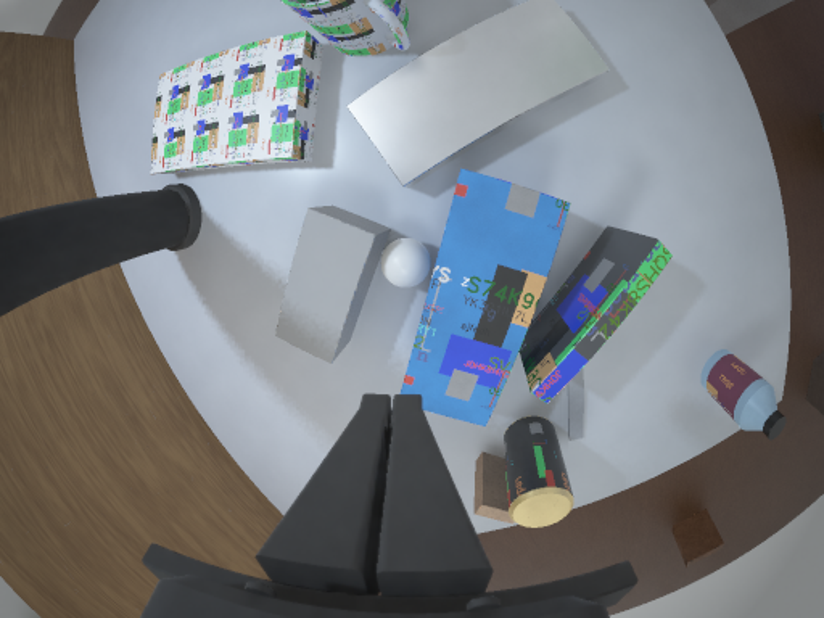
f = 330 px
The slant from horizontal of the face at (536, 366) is 90 deg.
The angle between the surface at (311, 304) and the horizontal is 0 deg.
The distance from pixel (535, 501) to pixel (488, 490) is 85 mm.
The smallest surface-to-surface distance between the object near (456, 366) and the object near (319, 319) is 55 mm.
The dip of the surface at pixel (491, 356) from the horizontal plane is 0 deg.
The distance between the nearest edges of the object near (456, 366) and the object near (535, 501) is 68 mm.
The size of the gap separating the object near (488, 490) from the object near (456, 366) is 108 mm.
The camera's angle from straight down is 21 deg.
